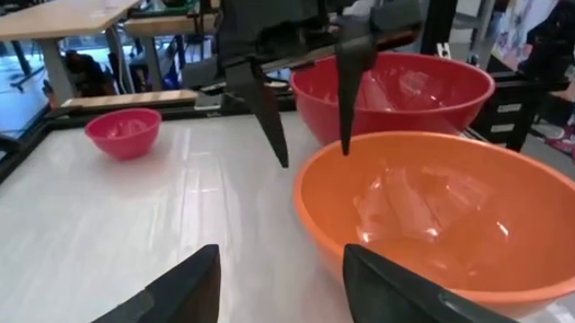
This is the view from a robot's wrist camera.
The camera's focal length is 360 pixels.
[request] Please say distance from gripper finger tip until the orange bowl located at (468, 212).
A. 15.3 cm B. 7.7 cm C. 30.1 cm D. 59.3 cm
[reply] C. 30.1 cm
